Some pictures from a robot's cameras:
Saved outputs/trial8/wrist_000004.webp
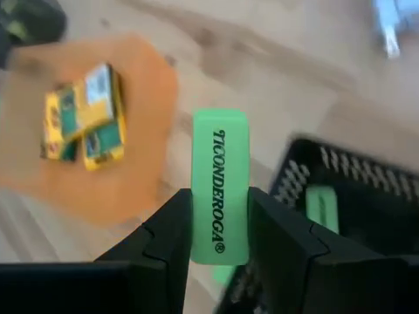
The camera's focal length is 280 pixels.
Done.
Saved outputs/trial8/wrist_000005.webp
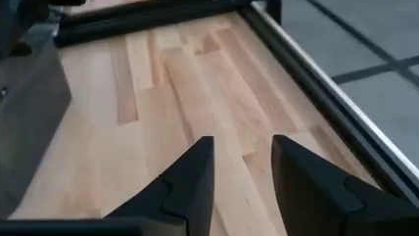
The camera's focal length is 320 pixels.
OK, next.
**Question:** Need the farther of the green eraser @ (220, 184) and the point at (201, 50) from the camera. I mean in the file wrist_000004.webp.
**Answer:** point at (201, 50)

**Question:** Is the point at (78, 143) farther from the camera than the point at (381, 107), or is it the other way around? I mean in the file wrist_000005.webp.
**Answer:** point at (381, 107)

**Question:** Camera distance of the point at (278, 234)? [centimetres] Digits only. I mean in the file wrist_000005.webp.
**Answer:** 24.7

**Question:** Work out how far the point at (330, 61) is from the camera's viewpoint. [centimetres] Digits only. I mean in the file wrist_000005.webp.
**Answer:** 180.7

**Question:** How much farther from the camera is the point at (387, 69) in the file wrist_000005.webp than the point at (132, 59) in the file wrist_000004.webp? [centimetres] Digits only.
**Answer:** 137.5

